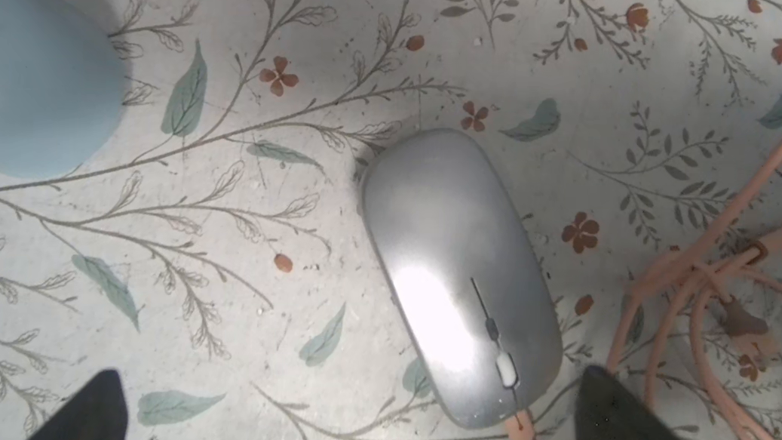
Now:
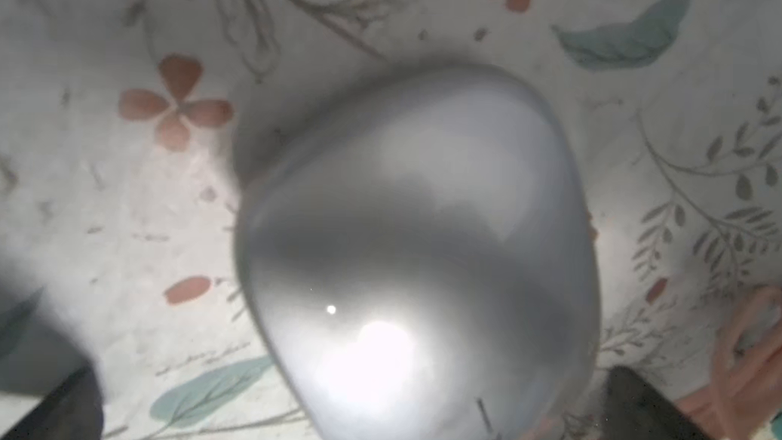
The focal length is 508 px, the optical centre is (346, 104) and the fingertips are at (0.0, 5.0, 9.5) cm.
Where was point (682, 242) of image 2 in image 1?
[664, 217]
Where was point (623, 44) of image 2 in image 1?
[536, 126]
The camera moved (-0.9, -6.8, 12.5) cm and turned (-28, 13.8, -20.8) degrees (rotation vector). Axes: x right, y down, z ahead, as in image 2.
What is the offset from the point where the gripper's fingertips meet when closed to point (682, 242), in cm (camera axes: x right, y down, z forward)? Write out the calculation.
Match in image 1: (664, 217)
Lens distortion: small
Without the rotation = (664, 217) rotated by (28, -13.8, 20.8) degrees = (498, 43)
Shift in y = 43 - 242 = -199 px
Pixels from centre = 43 - 104 = -61 px
Depth = (focal length · move down - pixels from centre · move ahead) / shift = (508 · (-6.8) - (-61) · 12.5) / (-199) = (-3454.4 - (-762.5)) / (-199) = -2691.9 / (-199) = 13.5 cm
Right of the camera ≈ 8.9 cm
Down from the camera ≈ 3.4 cm
Offset = (right, down, depth) - fingertips = (8.9, 3.4, 13.5) - (0.0, 5.0, 9.5) = (8.9, -1.6, 4.0) cm
Between the fingers? no
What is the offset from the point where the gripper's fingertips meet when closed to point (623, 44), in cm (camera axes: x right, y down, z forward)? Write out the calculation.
Match in image 1: (536, 126)
Lens distortion: small
Without the rotation = (536, 126) rotated by (28, -13.8, 20.8) degrees = (441, -79)
Shift in x = 441 - 623 = -182 px
Pixels from centre = 441 - 346 = 95 px
Depth = (focal length · move right - pixels from centre · move ahead) / shift = (508 · (-0.9) - 95 · 12.5) / (-182) = (-457.2 - 1187.5) / (-182) = -1644.7 / (-182) = 9.0 cm
Right of the camera = (x - centre x) · depth / focal length = (623 - 346) · 9.0 / 508 = 4.9 cm
Down from the camera = (y - centre y) · depth / focal length = (44 - 104) · 9.0 / 508 = -1.1 cm
Offset = (right, down, depth) - fingertips = (4.9, -1.1, 9.0) - (0.0, 5.0, 9.5) = (4.9, -6.1, -0.5) cm
Between the fingers? no
